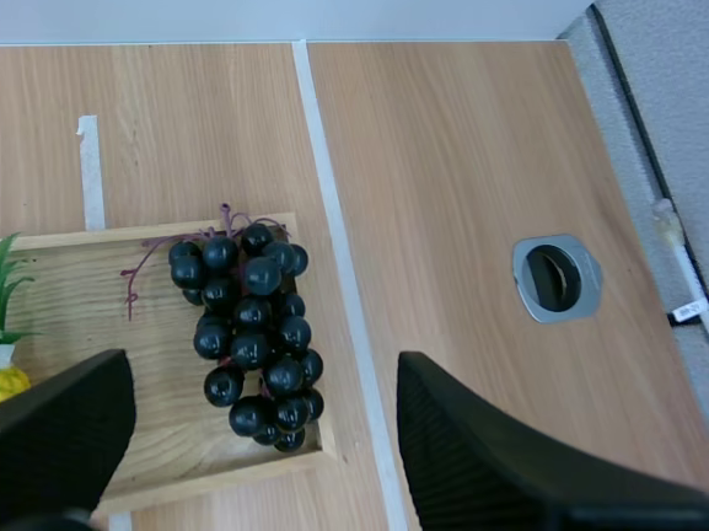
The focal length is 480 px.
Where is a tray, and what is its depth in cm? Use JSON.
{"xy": [186, 454], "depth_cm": 28.3}
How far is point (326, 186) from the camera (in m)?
0.360
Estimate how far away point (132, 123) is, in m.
0.340
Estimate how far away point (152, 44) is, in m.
0.361
